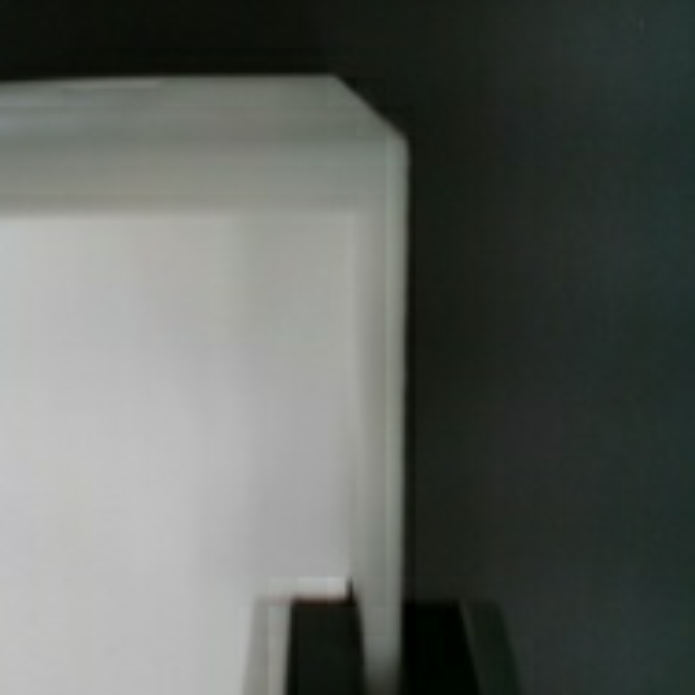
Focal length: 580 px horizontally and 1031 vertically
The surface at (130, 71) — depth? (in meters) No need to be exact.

Around 0.17 meters.

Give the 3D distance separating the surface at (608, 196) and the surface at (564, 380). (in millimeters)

It's about 37 millimeters.

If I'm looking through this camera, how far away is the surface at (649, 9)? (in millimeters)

The surface at (649, 9) sits about 183 millimeters away.

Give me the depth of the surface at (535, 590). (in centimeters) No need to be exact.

Depth: 21 centimeters.

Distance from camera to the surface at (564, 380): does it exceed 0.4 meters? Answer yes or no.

No

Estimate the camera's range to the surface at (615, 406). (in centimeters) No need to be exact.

It's roughly 20 centimeters from the lens.

